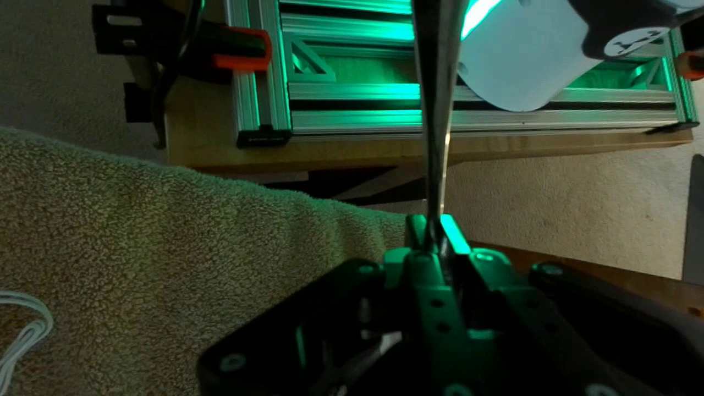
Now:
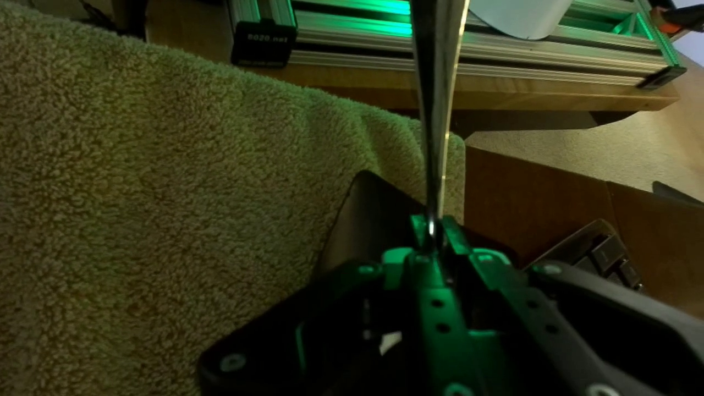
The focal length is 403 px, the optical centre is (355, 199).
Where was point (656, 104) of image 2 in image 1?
[666, 145]
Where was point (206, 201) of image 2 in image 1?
[203, 313]
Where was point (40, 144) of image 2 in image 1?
[84, 280]
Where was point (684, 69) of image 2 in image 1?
[697, 123]
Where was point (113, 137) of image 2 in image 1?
[135, 268]
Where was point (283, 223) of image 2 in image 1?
hidden
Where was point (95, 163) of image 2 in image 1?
[123, 291]
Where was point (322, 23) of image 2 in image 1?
[316, 122]
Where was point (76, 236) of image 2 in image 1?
[111, 350]
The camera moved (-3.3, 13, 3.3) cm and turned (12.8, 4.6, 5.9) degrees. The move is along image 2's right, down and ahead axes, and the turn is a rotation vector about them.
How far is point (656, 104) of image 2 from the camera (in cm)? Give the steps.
Same point in image 1: (666, 145)
Lens distortion: small
With the camera's turn undone = (666, 145) rotated by (-12.8, -4.6, -5.9) degrees = (612, 208)
Disparity in y = 208 - 104 = 104 px
Pixels from centre = 208 - 199 = 9 px
Depth = (focal length * move down - pixels from centre * move ahead) / disparity = (403 * 13 - 9 * 3.3) / 104 = (5239 - 29.7) / 104 = 5209.3 / 104 = 50.1 cm
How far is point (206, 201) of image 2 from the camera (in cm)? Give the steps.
Same point in image 1: (203, 313)
Lens distortion: small
With the camera's turn undone = (203, 313) rotated by (-12.8, -4.6, -5.9) degrees = (166, 445)
Disparity in y = 445 - 201 = 244 px
Pixels from centre = 445 - 199 = 246 px
Depth = (focal length * move down - pixels from centre * move ahead) / disparity = (403 * 13 - 246 * 3.3) / 244 = (5239 - 811.8) / 244 = 4427.2 / 244 = 18.1 cm
